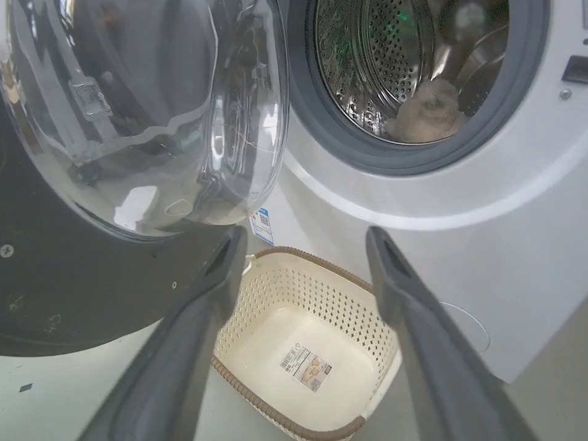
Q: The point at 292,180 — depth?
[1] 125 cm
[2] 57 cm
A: 2
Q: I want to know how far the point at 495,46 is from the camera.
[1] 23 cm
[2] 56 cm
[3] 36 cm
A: 2
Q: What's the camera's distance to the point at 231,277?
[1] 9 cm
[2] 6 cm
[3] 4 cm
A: 1
